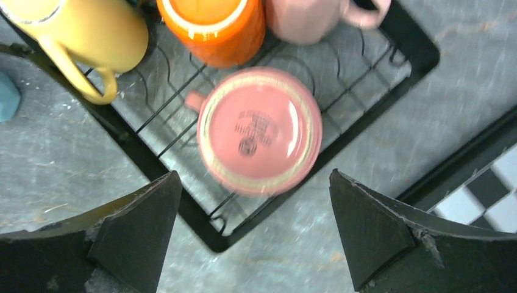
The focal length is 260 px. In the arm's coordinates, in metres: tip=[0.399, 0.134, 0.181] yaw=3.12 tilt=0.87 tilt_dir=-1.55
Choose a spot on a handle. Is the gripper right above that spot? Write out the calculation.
Handle: at (54, 49)
Where the gripper would land: (257, 171)
Offset right in the picture ≈ -0.165 m
Offset up in the picture ≈ 0.096 m
Picture right, in the arm's axes = (cos(yaw), sin(yaw)) = (cos(3.12), sin(3.12)) = (-1.000, 0.022)
Picture up, in the arm's axes = (-sin(yaw), cos(yaw)) = (-0.022, -1.000)
Move = offset right · picture right + offset up · picture up = -0.165 · (-1.000, 0.022) + 0.096 · (-0.022, -1.000) = (0.163, -0.100) m
Goal = tip + move = (0.399, 0.134) + (0.163, -0.100) = (0.562, 0.034) m
Distance to move = √(0.163² + (-0.100)²) = 0.191 m
Lined up (within 0.02 m)? 0.191 ≥ 0.02, so no
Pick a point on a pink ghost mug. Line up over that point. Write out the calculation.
Pink ghost mug: at (261, 129)
Where the gripper would land: (257, 171)
Offset right in the picture ≈ 0.003 m
Offset up in the picture ≈ 0.028 m
Picture right, in the arm's axes = (cos(yaw), sin(yaw)) = (cos(3.12), sin(3.12)) = (-1.000, 0.022)
Picture up, in the arm's axes = (-sin(yaw), cos(yaw)) = (-0.022, -1.000)
Move = offset right · picture right + offset up · picture up = 0.003 · (-1.000, 0.022) + 0.028 · (-0.022, -1.000) = (-0.004, -0.028) m
Goal = tip + move = (0.399, 0.134) + (-0.004, -0.028) = (0.395, 0.106) m
Distance to move = √((-0.004)² + (-0.028)²) = 0.028 m
Lined up before moving (within 0.02 m)? 0.028 ≥ 0.02, so no
